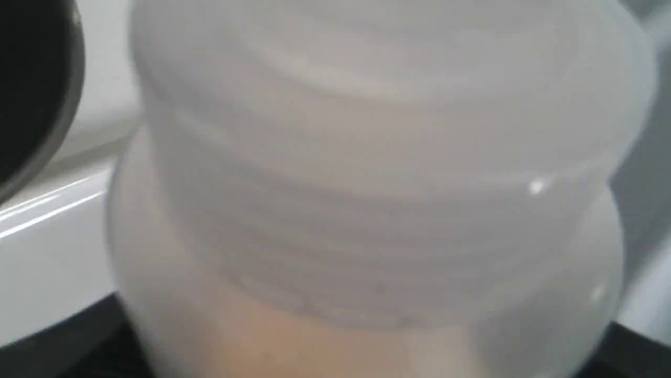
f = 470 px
Let me know the depth of point (68, 259). Round it.
Answer:
Around 0.23m
what depth is point (476, 208) at
Round it.
Answer:
Around 0.29m
is point (56, 231) closer than 0.099m to the camera
(Y/N)
Answer:
N
Please verify whether the lens is less than 0.5m from point (96, 276). (Y/N)
Answer:
Y
How far does the camera sit from point (69, 179)? Round it.
Answer:
Around 0.23m
I'd like the distance from the camera to point (78, 258). Round it.
Answer:
Around 0.23m
